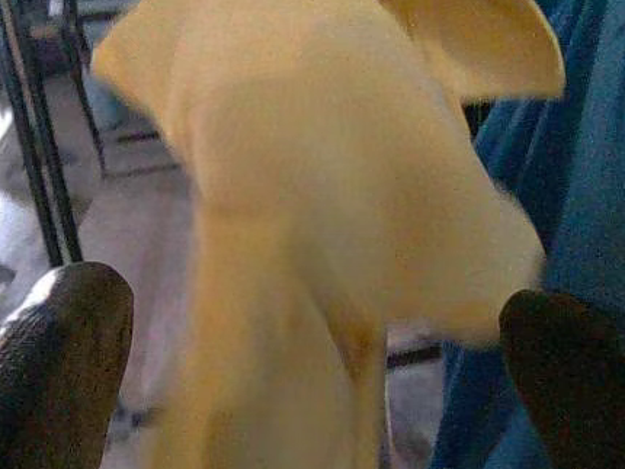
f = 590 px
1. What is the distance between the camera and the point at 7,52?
Roughly 60.0 cm.
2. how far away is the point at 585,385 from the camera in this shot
Roughly 7.9 cm.
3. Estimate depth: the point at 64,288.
Roughly 8.5 cm.
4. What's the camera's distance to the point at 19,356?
Roughly 6.7 cm.
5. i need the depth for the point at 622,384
Roughly 7.2 cm.
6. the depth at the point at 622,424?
Roughly 7.1 cm.
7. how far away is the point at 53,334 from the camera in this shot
Roughly 7.3 cm.
